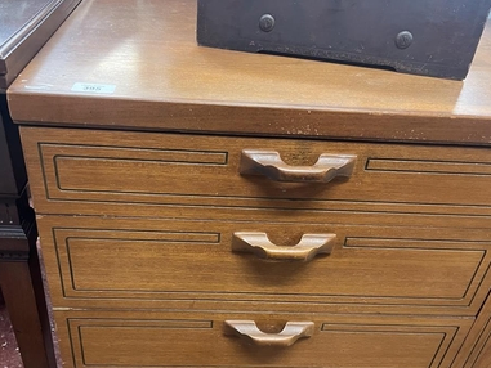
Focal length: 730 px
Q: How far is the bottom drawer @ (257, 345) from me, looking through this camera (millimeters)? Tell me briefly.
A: I'd say 829 mm.
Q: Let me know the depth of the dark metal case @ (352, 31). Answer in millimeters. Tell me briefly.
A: That's 754 mm.
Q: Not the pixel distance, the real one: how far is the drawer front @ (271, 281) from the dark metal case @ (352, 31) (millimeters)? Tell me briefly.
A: Best guess: 277 mm.
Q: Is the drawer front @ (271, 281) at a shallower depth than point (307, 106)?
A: Nope.
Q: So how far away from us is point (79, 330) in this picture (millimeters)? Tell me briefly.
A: Maybe 825 mm.
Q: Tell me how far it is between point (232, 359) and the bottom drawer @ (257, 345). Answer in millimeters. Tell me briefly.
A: Around 48 mm, point to point.
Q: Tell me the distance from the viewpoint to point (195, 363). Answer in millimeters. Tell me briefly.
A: Roughly 866 mm from the viewpoint.
